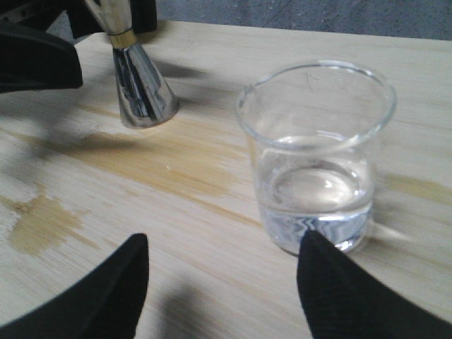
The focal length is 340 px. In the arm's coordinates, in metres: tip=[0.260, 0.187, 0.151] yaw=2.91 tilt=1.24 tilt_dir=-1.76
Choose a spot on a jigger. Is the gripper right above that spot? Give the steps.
Jigger: pixel (148, 102)
Spot straight below the gripper: (238, 285)
Error right in the image ≈ -0.047 m
Error up in the image ≈ 0.117 m
Image right, in the arm's axes = (cos(yaw), sin(yaw)) = (cos(2.91), sin(2.91)) = (-0.973, 0.230)
Image up, in the arm's axes = (-sin(yaw), cos(yaw)) = (-0.230, -0.973)
Move = error right * image right + error up * image up = -0.047 * (-0.973, 0.230) + 0.117 * (-0.230, -0.973) = (0.019, -0.125) m
Goal = tip + move = (0.260, 0.187) + (0.019, -0.125) = (0.279, 0.062) m
Distance to move = sqrt(0.019^2 + (-0.125)^2) = 0.126 m
Lined up (within 0.02 m)? 0.126 >= 0.02, so no
